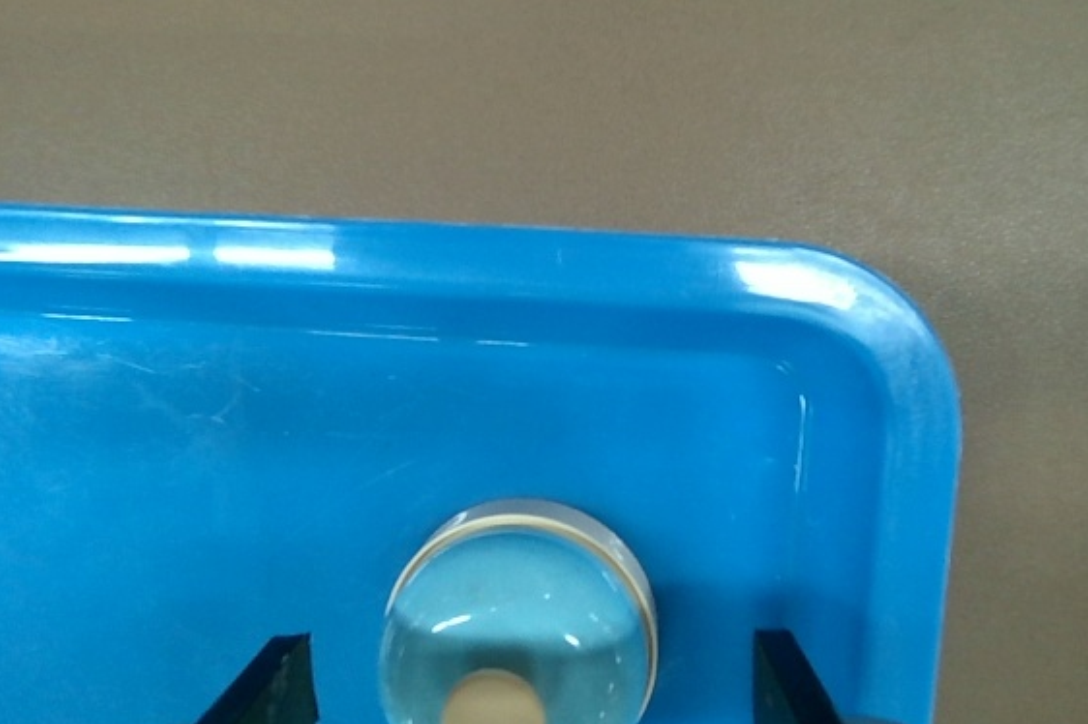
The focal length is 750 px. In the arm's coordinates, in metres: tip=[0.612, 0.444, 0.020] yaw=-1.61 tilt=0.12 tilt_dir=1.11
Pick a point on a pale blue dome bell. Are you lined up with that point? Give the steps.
Pale blue dome bell: pixel (519, 676)
Going straight down, the gripper lands at: (532, 645)
Gap right in the image ≈ 0.001 m
Gap up in the image ≈ 0.002 m
Image right, in the arm's axes = (cos(yaw), sin(yaw)) = (cos(-1.61), sin(-1.61)) = (-0.039, -0.999)
Image up, in the arm's axes = (-sin(yaw), cos(yaw)) = (0.999, -0.039)
Move = gap right × image right + gap up × image up = 0.001 × (-0.039, -0.999) + 0.002 × (0.999, -0.039) = (0.002, -0.001) m
Target = tip + move = (0.612, 0.444) + (0.002, -0.001) = (0.614, 0.443) m
Length of the move = √(0.002² + (-0.001)²) = 0.002 m
Lined up (within 0.02 m)? 0.002 < 0.02, so yes
